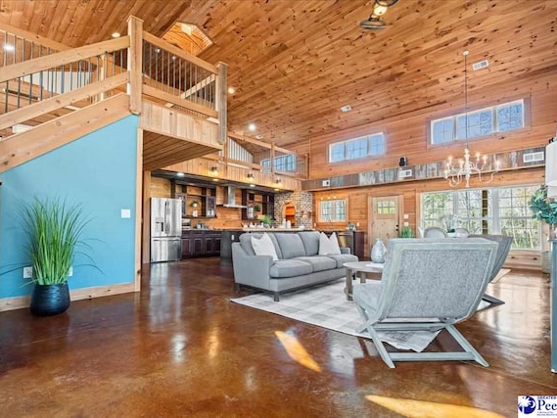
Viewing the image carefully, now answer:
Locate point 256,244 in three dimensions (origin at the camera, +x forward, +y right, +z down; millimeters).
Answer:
(4336, -320, 516)

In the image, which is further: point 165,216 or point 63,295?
point 165,216

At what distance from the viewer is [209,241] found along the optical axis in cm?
920

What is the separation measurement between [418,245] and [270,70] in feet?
21.2

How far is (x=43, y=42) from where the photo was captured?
4.34 m

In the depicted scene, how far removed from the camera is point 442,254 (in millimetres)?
2107

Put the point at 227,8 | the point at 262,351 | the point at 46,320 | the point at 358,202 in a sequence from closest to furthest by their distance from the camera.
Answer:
the point at 262,351 < the point at 46,320 < the point at 227,8 < the point at 358,202

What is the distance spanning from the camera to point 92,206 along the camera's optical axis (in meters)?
3.88

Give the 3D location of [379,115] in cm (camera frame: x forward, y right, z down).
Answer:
(921, 309, -289)

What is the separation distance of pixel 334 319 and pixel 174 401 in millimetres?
1913

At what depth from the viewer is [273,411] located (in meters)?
1.56

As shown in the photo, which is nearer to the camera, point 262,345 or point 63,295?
point 262,345

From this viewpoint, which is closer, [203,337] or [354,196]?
[203,337]

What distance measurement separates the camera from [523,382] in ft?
6.30

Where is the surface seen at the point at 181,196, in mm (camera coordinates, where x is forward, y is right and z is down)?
(9042, -2989, -392)

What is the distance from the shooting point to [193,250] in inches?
345

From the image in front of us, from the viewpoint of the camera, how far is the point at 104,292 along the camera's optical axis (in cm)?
392

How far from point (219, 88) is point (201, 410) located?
5097 millimetres

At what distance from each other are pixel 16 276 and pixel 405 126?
9504mm

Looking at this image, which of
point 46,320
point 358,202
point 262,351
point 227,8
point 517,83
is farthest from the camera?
point 358,202

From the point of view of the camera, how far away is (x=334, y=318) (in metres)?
3.17

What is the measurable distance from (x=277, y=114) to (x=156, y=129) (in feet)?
18.2

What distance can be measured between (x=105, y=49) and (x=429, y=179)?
319 inches
